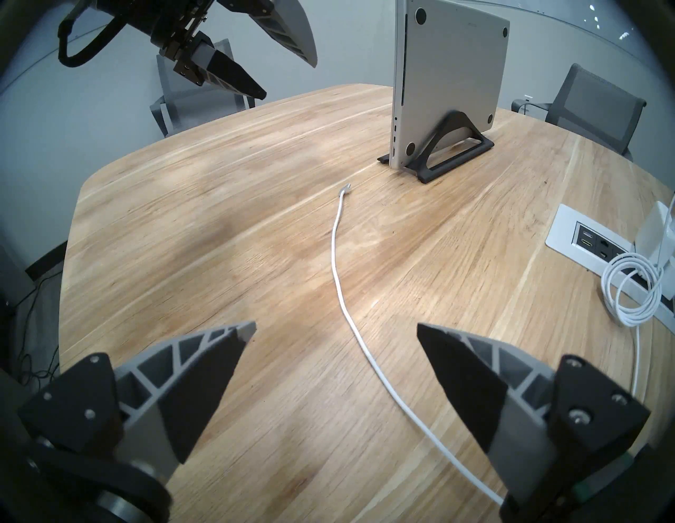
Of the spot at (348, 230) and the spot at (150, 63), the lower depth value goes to the spot at (348, 230).
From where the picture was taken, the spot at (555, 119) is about 41.3 in away.
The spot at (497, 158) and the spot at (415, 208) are 9.5 in apart.
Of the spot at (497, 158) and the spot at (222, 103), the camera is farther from the spot at (222, 103).
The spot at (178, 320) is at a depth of 8.7 in.
